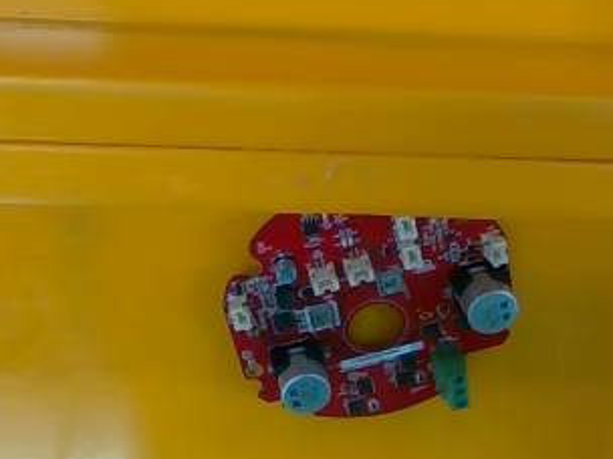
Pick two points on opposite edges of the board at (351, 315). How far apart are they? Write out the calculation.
Physical span ~ 8.9 cm
Edge pixels: (226, 315), (517, 315)
Apparent span = 517 - 226 = 291 px
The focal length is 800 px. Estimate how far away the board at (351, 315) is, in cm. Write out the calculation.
Depth = focal length * physical span / apparent span = 800 * 8.9 / 291 = 24.5 cm
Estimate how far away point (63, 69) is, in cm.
18.9
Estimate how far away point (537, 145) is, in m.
0.184
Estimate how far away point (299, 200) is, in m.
0.185
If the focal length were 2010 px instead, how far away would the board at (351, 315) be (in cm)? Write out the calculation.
Depth = focal length * physical span / apparent span = 2010 * 8.9 / 291 = 61.5 cm
